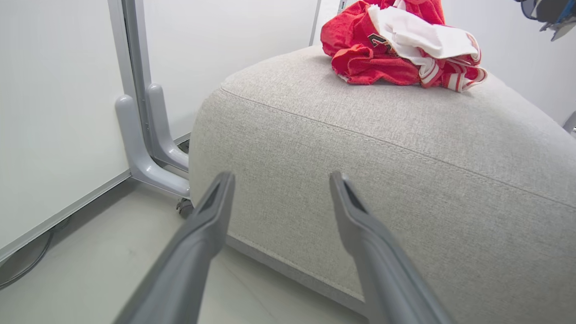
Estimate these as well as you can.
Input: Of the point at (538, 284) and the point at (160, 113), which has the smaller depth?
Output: The point at (538, 284).
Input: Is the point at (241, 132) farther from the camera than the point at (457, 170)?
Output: Yes.
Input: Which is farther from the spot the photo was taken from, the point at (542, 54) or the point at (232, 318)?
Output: The point at (542, 54).
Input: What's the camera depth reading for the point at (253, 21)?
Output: 80.2 cm.
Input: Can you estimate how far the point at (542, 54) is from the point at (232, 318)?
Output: 149.2 cm.
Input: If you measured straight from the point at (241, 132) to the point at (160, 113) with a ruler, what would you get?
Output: 36.2 cm.
